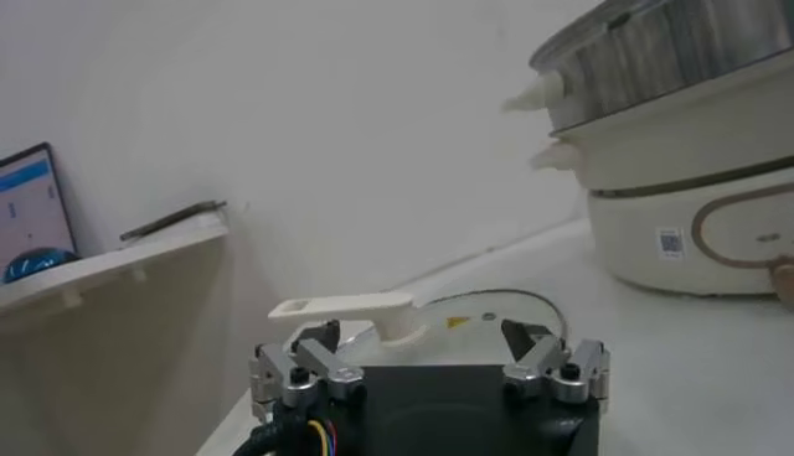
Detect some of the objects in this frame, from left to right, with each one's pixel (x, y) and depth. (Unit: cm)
- laptop: [32, 213], 73.9 cm
- blue computer mouse: [34, 260], 45.2 cm
- glass pot lid: [465, 328], 37.8 cm
- white electric cooker: [674, 117], 25.8 cm

